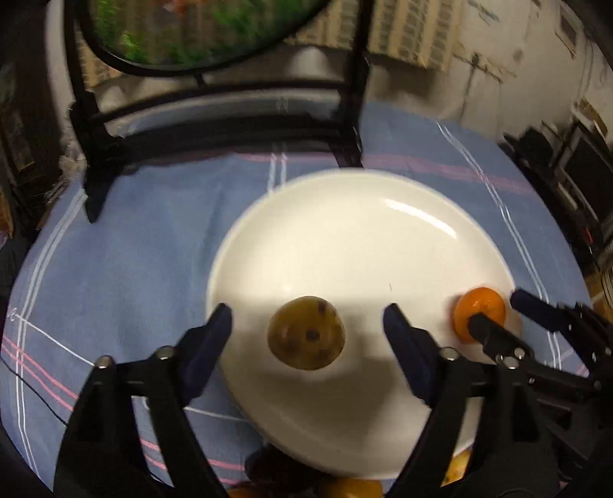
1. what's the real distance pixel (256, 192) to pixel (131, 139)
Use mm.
About 189 mm.
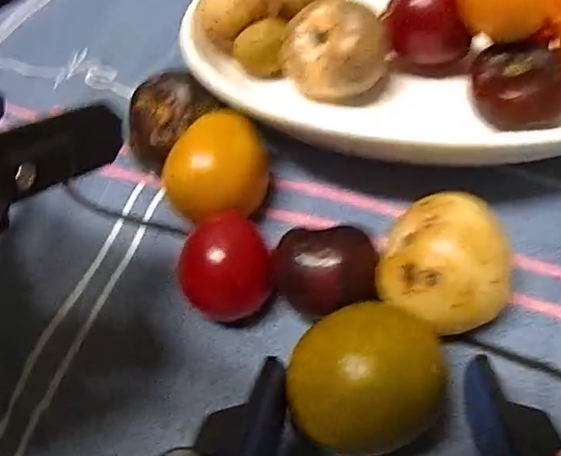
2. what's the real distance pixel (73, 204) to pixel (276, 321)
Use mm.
About 118 mm.
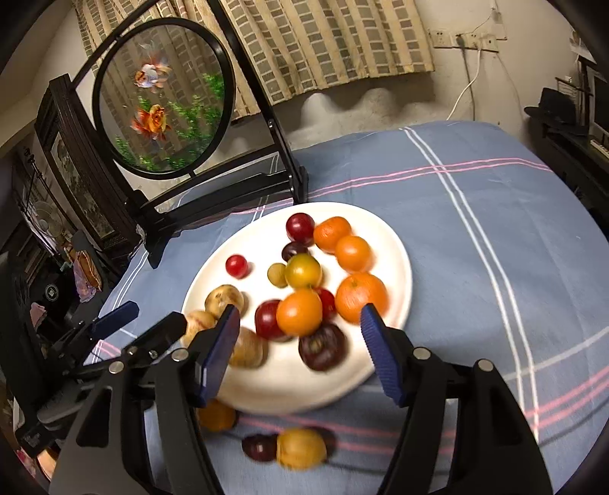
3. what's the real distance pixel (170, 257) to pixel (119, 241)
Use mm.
About 1324 mm.
